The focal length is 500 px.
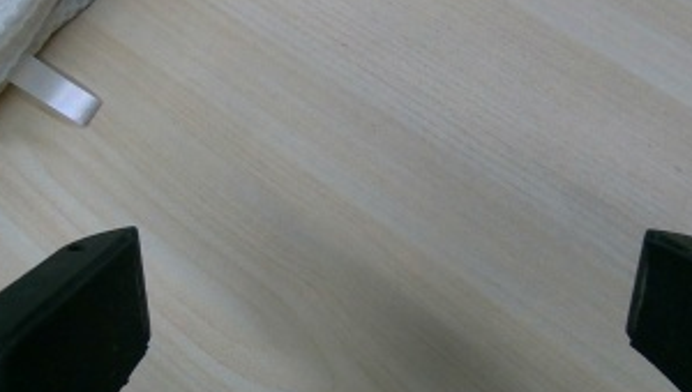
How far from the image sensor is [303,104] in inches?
6.33

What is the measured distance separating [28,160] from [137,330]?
11.2 cm

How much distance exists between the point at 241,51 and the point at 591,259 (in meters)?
0.126

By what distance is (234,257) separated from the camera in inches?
6.04

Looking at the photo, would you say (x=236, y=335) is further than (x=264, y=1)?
No

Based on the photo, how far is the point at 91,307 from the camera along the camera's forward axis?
72mm

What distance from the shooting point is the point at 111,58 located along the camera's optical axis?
0.170 m

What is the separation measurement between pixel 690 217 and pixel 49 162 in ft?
0.653

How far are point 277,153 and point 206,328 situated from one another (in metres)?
0.058

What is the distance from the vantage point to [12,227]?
162mm

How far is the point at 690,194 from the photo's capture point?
14.4cm

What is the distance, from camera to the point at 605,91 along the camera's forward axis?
0.500 feet

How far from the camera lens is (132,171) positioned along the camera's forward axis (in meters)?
0.162

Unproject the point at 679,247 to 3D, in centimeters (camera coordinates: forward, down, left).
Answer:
(8.0, 0.8, -5.3)

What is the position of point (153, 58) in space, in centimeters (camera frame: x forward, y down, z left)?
(16.9, -4.6, 6.5)

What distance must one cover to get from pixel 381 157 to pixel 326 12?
0.172 ft

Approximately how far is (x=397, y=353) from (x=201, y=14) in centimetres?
12.7

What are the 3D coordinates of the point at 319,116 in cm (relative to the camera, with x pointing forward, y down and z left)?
(16.0, -2.5, 0.8)

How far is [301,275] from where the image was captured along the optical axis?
15.0 centimetres
